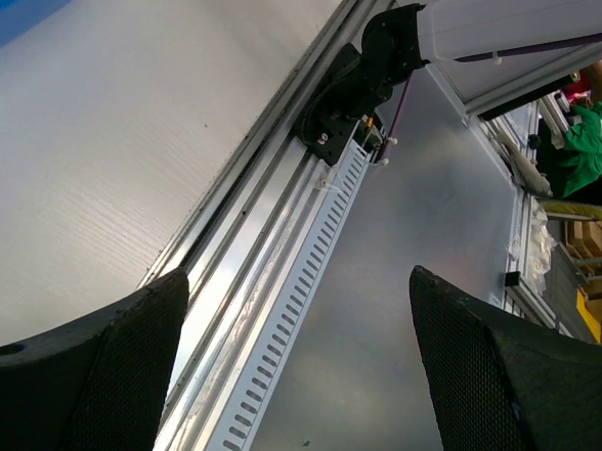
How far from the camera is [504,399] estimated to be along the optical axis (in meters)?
0.080

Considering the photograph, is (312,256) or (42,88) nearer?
(42,88)

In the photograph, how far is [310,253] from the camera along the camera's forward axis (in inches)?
17.30

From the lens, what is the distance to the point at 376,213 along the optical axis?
53.0 centimetres

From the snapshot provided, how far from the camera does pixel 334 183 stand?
489 mm

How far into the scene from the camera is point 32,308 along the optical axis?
0.266 meters

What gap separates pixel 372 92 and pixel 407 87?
8.74 inches

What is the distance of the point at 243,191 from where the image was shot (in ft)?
1.323

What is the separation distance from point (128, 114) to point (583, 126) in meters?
1.328

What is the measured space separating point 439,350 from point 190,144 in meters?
0.317

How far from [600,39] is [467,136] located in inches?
17.25

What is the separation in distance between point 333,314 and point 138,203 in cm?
23.3

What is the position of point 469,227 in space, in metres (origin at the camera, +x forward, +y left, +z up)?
(0.689, -0.292, -0.004)

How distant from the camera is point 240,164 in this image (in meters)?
0.408

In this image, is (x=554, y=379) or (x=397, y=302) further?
(x=397, y=302)

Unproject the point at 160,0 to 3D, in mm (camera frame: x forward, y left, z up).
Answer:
(388, 138, 220)

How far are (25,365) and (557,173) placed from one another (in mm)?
1500

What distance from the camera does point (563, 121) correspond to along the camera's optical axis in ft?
3.935

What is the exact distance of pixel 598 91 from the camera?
127.0 centimetres

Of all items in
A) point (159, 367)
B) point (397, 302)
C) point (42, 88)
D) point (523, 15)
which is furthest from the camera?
point (397, 302)

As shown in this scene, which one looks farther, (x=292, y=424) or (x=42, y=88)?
(x=292, y=424)

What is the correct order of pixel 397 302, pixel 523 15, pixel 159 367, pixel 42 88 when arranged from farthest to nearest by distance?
pixel 397 302 → pixel 523 15 → pixel 42 88 → pixel 159 367

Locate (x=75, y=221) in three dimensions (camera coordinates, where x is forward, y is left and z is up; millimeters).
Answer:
(296, 168, 3)
